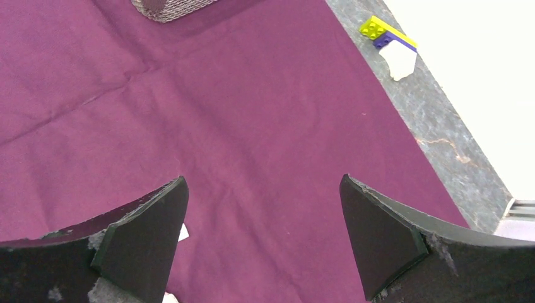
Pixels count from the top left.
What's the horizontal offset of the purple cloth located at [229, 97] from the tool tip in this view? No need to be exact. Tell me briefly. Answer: 5 centimeters left, roughly.
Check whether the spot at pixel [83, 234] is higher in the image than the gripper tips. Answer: No.
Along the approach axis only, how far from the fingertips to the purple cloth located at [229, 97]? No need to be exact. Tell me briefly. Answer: 19 centimeters or so.
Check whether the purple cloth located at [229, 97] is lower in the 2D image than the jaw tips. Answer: No.
